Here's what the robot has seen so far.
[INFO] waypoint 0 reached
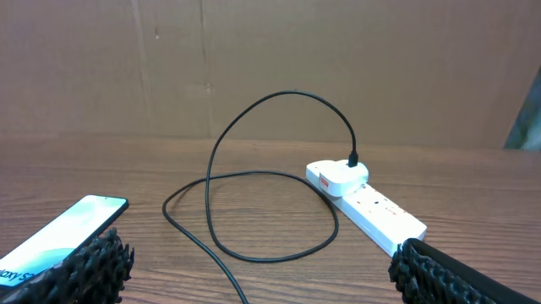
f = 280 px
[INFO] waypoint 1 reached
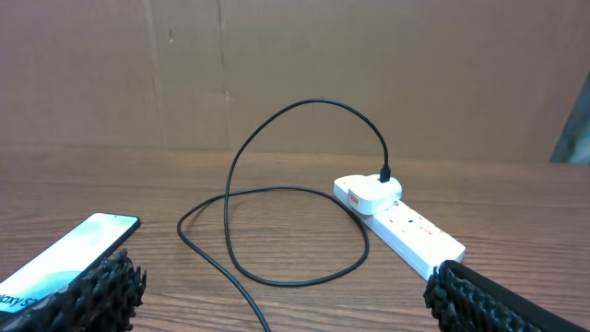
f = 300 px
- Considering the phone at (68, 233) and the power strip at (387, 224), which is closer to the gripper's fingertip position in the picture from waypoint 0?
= power strip
